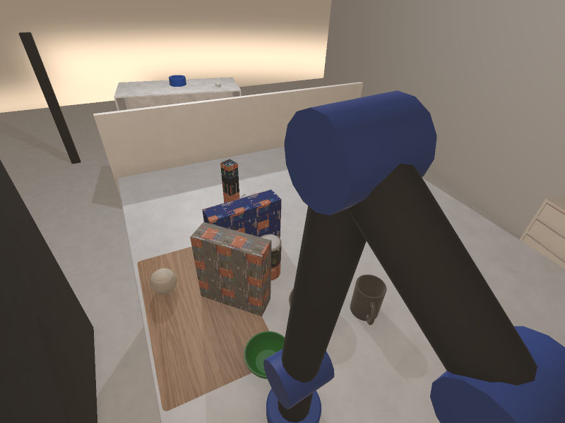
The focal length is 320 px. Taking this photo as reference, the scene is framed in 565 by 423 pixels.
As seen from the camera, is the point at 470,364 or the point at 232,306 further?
the point at 232,306

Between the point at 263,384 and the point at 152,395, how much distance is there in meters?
1.053

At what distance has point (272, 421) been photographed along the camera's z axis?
59.5 cm

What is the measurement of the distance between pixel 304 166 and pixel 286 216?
2.923ft

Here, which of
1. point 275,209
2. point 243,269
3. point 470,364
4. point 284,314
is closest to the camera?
point 470,364

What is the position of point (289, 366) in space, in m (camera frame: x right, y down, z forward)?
(0.011, 0.228, 0.475)

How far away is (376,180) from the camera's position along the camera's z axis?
226 millimetres

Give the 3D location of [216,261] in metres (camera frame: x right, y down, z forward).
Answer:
(-0.153, 0.117, 0.746)

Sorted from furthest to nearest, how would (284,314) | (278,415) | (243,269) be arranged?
(284,314) > (243,269) > (278,415)

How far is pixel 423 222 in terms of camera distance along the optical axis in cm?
23.1

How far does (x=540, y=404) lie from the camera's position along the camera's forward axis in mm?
223

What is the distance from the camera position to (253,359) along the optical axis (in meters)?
0.712

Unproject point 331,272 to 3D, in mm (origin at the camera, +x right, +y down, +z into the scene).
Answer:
(48, 60, 316)

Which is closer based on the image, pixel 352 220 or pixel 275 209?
pixel 352 220

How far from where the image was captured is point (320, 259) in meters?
0.310

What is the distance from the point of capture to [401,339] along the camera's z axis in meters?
0.773

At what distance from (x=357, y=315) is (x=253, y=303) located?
0.857 ft

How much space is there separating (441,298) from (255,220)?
711 millimetres

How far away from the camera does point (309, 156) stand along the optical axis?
0.794 feet

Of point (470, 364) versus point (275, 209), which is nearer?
point (470, 364)

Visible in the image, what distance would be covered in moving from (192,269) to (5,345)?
49.1 centimetres

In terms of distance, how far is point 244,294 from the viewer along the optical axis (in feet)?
2.562

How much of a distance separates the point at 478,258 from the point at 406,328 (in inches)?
15.46
